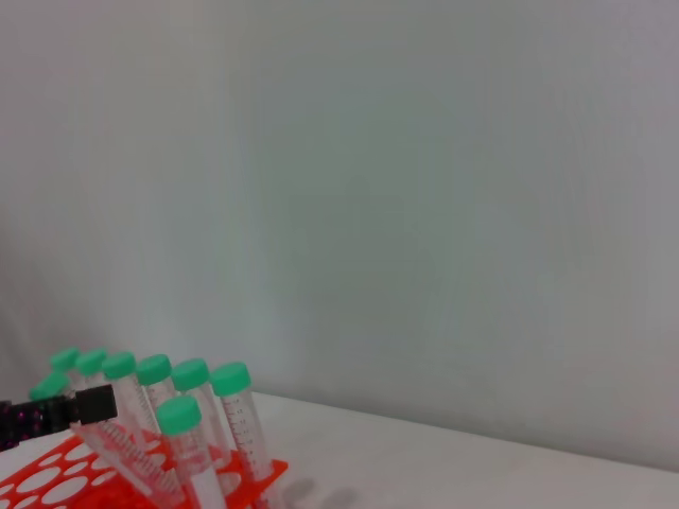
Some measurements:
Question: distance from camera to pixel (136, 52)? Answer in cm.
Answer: 51.5 centimetres

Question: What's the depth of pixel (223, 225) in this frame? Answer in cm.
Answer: 52.7 centimetres

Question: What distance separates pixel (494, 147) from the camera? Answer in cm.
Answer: 36.7 centimetres

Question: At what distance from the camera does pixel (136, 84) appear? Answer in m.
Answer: 0.529 metres

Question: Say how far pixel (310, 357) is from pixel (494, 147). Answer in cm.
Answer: 24.2 centimetres

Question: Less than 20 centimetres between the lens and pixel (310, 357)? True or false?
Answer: False

